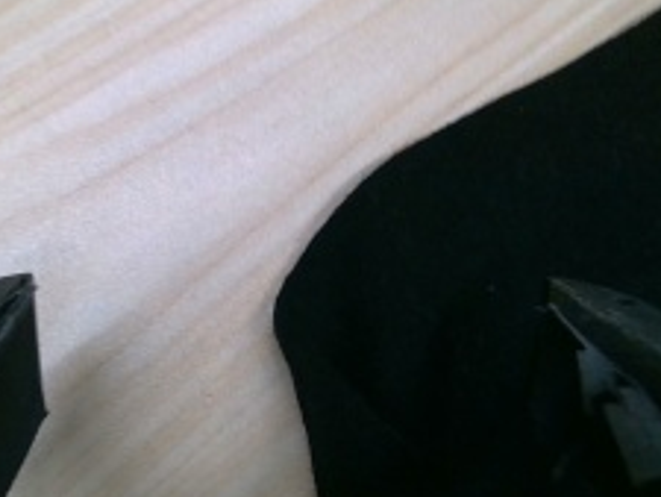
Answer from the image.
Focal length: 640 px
depth at the sock near (550, 222) (m) = 0.135
estimated depth of the spot at (118, 216) (m) = 0.118
the spot at (295, 224) z distance from camera (m) = 0.124
distance to the spot at (259, 27) minus distance to the spot at (51, 360) (m) = 0.029
distance camera to the spot at (450, 389) (m) = 0.120
depth at the spot at (174, 380) (m) = 0.111
distance camera to the spot at (92, 116) (m) = 0.123
real distance the spot at (118, 216) to the spot at (259, 27) (m) = 0.051
